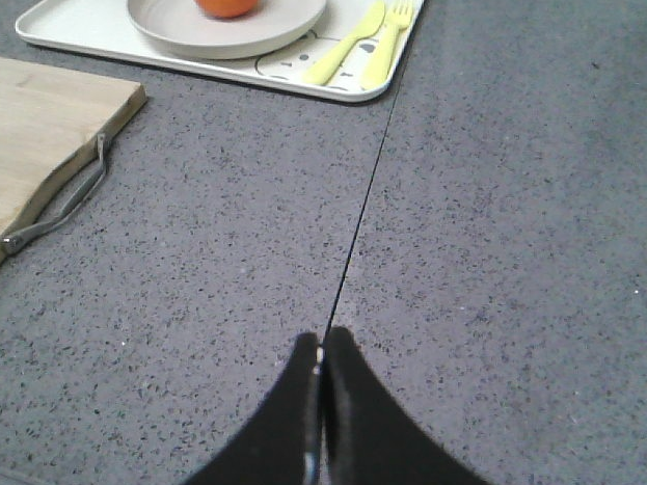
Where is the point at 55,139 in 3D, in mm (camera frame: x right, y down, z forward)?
(-199, -77, 380)

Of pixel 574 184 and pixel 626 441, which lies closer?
pixel 626 441

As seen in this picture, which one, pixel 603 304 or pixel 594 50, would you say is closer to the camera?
pixel 603 304

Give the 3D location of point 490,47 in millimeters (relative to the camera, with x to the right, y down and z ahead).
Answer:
(160, -187, 491)

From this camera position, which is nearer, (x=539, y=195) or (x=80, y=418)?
(x=80, y=418)

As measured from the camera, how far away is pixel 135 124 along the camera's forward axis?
0.417 meters

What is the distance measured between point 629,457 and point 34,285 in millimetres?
342

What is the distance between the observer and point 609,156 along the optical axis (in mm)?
392

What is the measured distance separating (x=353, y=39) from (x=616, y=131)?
9.54 inches

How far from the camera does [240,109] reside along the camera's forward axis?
1.414 ft

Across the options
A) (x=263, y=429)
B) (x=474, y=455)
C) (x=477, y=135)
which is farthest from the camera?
(x=477, y=135)

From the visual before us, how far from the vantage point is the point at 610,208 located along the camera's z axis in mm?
358

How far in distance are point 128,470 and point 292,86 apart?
312 millimetres

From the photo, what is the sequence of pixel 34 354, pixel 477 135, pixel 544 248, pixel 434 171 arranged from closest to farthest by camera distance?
pixel 34 354
pixel 544 248
pixel 434 171
pixel 477 135

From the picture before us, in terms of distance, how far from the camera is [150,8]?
0.523m

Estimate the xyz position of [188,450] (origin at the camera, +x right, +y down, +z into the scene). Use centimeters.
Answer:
(-6.7, 10.2, 25.6)

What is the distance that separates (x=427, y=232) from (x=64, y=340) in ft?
0.759

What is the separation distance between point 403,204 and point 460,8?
296 mm

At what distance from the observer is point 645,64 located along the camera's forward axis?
1.549ft

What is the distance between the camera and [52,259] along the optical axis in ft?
1.084

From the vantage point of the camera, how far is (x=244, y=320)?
0.301 metres

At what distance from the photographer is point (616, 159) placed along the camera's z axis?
0.389m

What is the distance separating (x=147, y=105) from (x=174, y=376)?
0.253 meters
